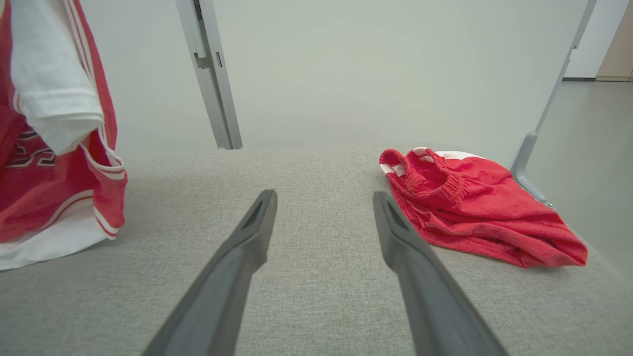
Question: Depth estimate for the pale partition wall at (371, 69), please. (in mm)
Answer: ~657 mm

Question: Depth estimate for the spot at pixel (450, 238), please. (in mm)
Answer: ~233 mm

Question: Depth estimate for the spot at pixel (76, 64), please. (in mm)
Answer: ~163 mm

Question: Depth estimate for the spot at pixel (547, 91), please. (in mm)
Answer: ~711 mm

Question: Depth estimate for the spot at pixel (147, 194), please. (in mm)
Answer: ~311 mm

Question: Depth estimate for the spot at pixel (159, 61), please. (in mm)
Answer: ~608 mm

